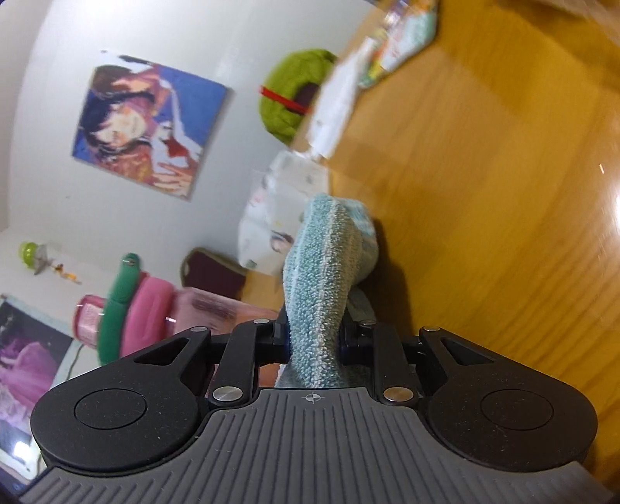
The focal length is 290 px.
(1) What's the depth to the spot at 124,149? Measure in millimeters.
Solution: 1361 mm
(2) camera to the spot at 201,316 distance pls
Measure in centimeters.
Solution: 17.2 cm
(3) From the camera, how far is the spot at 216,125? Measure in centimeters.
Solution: 142.8 cm
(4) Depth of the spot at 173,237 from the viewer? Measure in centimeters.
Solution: 166.9 cm
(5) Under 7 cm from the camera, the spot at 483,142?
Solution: no
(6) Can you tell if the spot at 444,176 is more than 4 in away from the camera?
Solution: yes
